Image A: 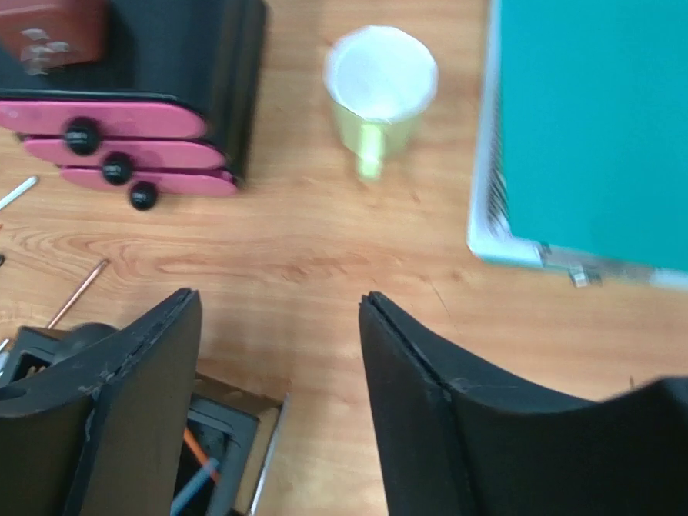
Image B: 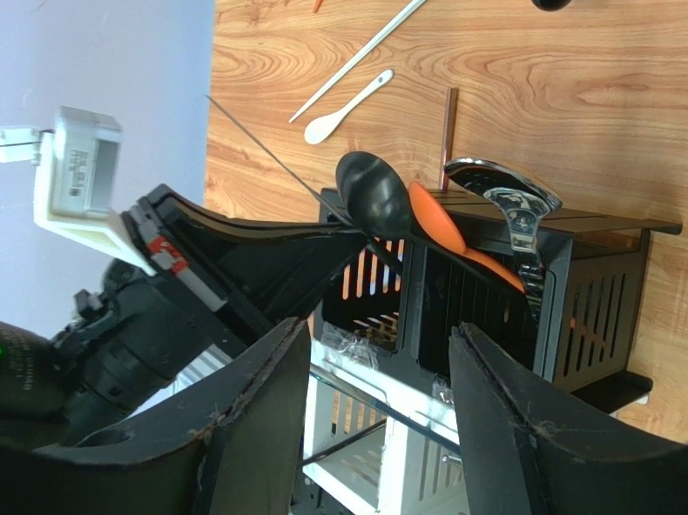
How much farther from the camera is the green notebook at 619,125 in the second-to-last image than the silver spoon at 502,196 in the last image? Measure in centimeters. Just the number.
20.8
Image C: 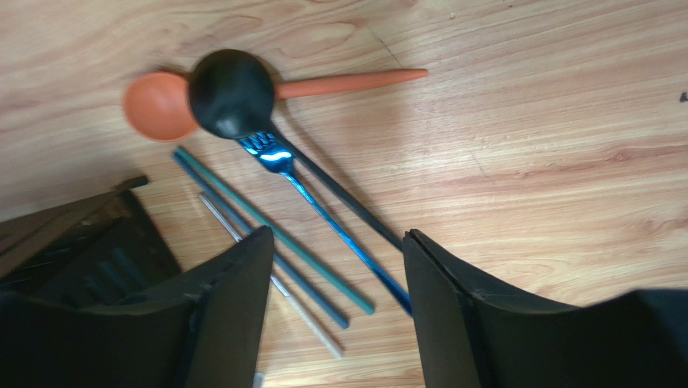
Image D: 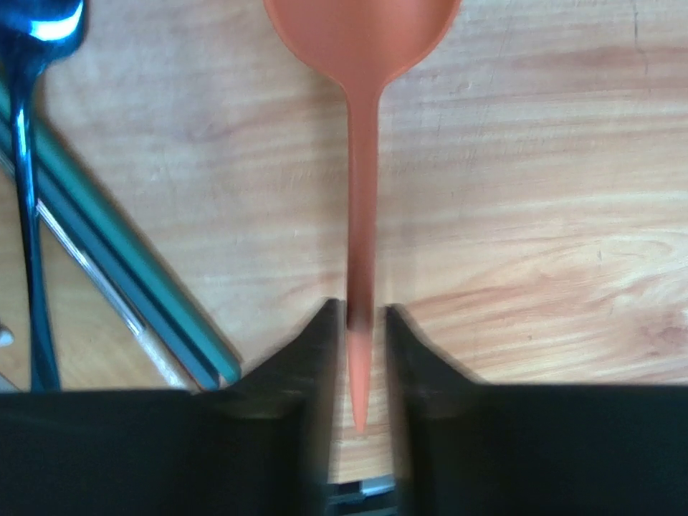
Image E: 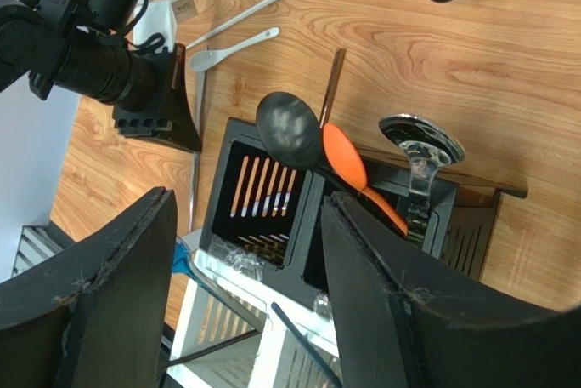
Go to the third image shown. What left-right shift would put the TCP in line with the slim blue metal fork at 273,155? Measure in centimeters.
left: 4.1
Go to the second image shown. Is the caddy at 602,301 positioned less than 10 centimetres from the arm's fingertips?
Nope
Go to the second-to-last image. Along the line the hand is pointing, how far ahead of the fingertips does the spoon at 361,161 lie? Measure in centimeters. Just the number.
2.4
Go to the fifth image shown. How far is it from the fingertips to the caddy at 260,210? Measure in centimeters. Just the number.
31.9
